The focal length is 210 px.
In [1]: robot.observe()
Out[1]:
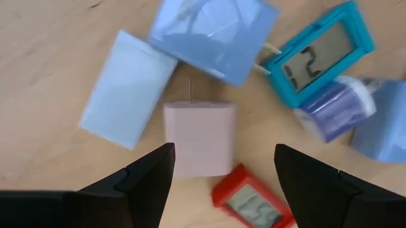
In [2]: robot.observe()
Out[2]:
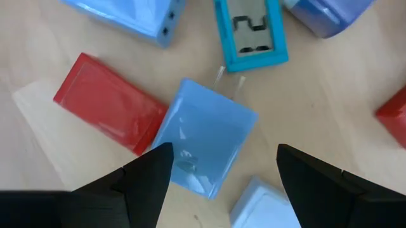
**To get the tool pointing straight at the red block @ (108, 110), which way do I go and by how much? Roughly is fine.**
left 3 inches, then up 1 inch

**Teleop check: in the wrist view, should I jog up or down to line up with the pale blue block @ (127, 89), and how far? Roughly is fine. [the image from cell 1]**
up 1 inch

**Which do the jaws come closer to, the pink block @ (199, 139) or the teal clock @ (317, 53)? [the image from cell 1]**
the pink block

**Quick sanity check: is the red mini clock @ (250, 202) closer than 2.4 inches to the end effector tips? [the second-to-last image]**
no

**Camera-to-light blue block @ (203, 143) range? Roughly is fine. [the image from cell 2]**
about 4 inches

